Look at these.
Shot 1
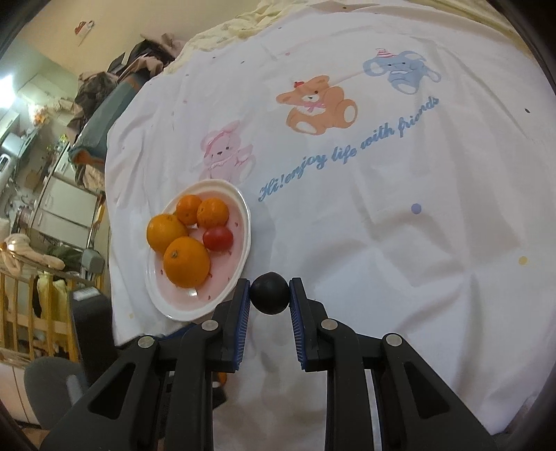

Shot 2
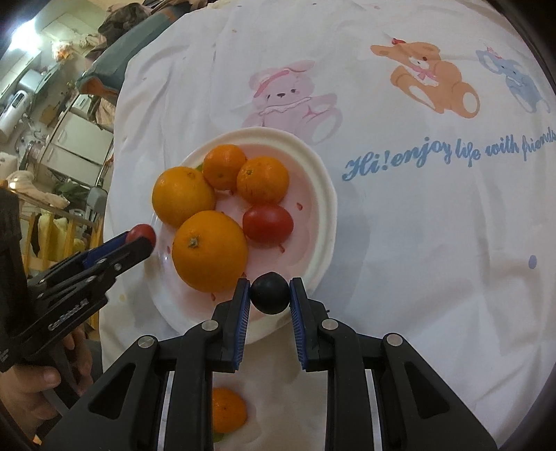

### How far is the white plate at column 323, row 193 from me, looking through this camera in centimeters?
14.6

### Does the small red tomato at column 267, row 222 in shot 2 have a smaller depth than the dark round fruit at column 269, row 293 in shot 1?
No

